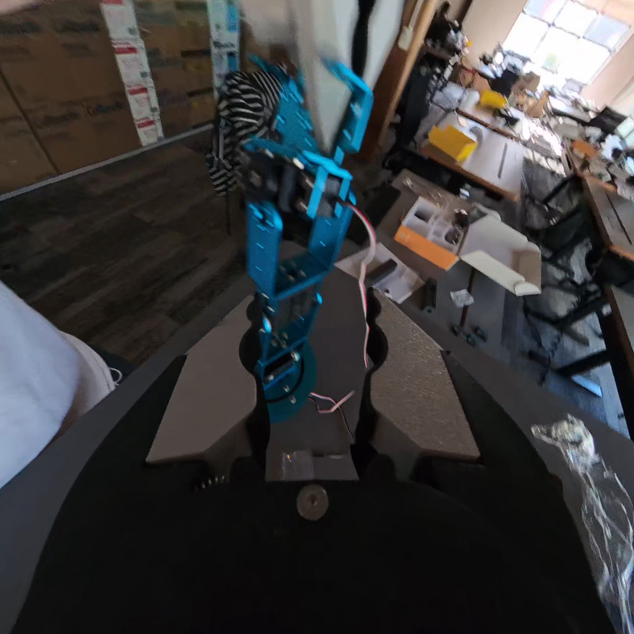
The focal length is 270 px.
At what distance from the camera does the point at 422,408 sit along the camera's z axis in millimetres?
73

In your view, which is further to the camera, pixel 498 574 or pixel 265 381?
pixel 265 381

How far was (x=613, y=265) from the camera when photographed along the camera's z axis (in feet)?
6.357

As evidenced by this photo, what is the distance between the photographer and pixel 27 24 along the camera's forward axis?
146.6 cm

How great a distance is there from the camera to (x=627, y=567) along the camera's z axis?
347mm

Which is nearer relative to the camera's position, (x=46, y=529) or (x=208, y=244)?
(x=46, y=529)

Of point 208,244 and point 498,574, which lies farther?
point 208,244

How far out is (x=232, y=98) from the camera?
1.210 m

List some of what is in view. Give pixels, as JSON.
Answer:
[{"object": "crumpled clear bag", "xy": [590, 480]}]

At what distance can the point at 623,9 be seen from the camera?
395.4cm

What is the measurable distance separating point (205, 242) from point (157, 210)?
0.480 meters

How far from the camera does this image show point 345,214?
162 mm

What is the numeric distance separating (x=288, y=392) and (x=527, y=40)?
772.9 centimetres

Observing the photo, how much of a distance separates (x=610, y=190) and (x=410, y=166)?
74.70 inches

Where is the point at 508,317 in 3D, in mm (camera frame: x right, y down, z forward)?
(1623, 1, 2252)

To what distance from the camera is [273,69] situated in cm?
14.4

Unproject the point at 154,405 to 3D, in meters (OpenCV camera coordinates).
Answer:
(-0.045, 0.025, 0.074)

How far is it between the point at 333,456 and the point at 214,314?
0.879 feet
